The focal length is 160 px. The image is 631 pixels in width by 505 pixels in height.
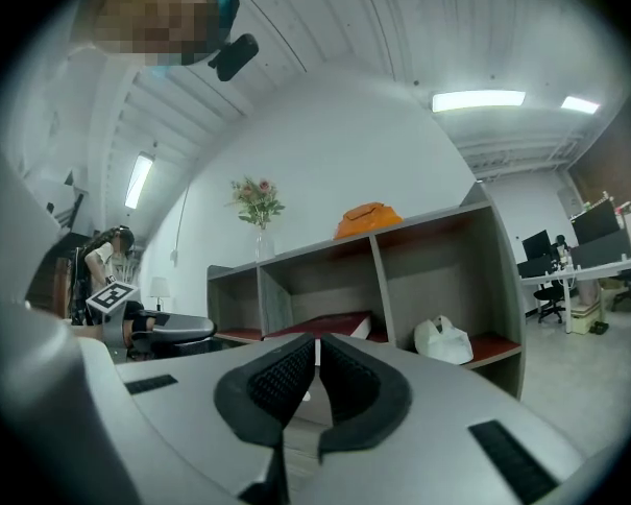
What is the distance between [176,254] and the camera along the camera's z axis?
1212mm

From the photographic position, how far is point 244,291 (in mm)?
644

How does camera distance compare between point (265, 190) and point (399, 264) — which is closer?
point (399, 264)

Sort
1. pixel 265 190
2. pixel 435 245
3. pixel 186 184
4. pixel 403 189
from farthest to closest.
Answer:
1. pixel 186 184
2. pixel 265 190
3. pixel 403 189
4. pixel 435 245

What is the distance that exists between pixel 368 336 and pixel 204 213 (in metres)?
1.274

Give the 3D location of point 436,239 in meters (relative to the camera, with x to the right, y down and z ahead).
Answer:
(0.310, -0.035, 0.344)

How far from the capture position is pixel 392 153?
17.73 inches

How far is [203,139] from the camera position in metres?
1.435

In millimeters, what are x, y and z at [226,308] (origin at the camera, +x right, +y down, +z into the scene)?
(-381, 237, 607)

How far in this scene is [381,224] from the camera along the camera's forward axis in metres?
0.309

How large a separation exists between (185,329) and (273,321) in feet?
0.991

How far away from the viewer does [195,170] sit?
1.478m

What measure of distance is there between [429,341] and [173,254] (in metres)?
1.844

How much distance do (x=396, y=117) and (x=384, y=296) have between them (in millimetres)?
673

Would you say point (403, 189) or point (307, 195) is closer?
point (403, 189)

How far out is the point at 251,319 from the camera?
1.960 ft

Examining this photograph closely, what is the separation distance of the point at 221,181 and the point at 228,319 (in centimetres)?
95.4

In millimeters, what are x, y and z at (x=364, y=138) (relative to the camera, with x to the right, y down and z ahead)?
(184, -439, 513)

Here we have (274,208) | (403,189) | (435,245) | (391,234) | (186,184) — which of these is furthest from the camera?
(186,184)

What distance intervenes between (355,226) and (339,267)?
156 millimetres

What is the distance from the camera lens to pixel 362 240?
0.324 metres

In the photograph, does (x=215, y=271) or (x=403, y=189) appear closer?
(x=403, y=189)

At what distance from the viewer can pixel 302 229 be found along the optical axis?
0.557 metres
